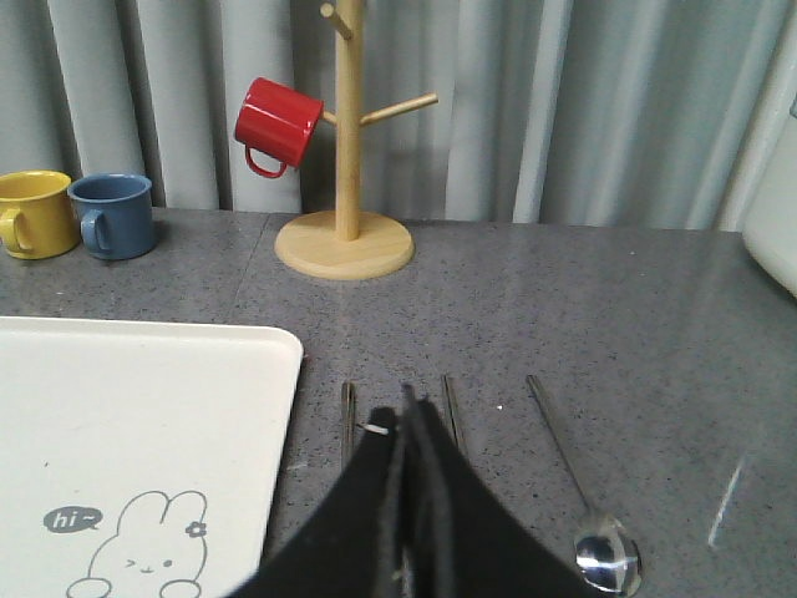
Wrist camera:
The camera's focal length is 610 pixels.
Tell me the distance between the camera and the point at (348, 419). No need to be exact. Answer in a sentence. The point at (348, 419) is at a depth of 437 mm.
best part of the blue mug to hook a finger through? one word Handle
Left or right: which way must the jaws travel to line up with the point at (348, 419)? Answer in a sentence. Aligning the TCP with the point at (348, 419) requires a shift to the left.
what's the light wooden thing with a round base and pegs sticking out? It's a mug stand.
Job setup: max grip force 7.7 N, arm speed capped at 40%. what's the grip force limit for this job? 7.7 N
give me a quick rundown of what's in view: A dark speckled tabletop holds a white tray with a bunny drawing, some thin metal utensils and a wooden mug stand. Small mugs sit at the back in front of a grey curtain. The dark gripper reaches in from the bottom of the frame.
